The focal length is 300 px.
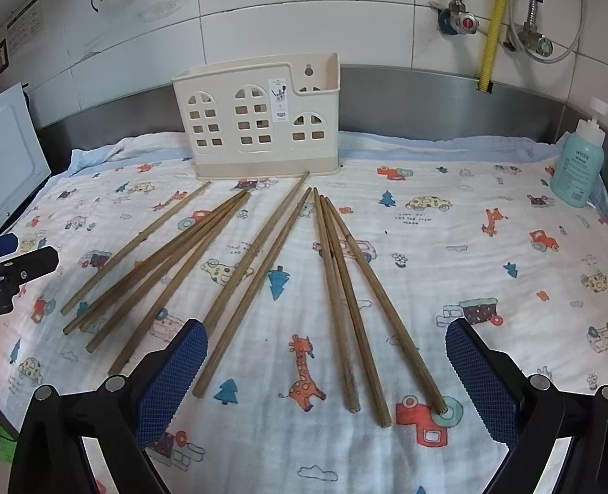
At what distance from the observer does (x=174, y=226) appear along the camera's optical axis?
305 millimetres

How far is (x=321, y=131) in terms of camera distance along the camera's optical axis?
31.8 centimetres

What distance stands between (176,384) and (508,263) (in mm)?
272

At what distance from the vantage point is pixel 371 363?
0.581 feet

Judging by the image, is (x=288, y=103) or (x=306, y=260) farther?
(x=288, y=103)

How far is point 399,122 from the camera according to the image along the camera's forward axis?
41.6 centimetres

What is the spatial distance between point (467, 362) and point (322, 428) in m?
0.11

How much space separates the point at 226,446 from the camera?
0.475 ft

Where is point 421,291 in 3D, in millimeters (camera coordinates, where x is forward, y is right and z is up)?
(218, 92, -36)

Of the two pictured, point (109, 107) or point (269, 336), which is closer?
point (269, 336)

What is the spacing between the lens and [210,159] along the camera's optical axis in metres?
0.35

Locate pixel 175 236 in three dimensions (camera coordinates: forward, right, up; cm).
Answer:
(29.2, -13.7, 1.0)

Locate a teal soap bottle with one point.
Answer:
(581, 162)

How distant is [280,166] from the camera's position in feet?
1.14

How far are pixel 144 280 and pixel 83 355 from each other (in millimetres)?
95

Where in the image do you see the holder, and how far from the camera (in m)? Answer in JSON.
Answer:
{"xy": [258, 129], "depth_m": 0.314}

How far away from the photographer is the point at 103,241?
29.6 cm

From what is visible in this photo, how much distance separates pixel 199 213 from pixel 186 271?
0.295ft

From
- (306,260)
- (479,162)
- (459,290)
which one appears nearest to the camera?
(459,290)
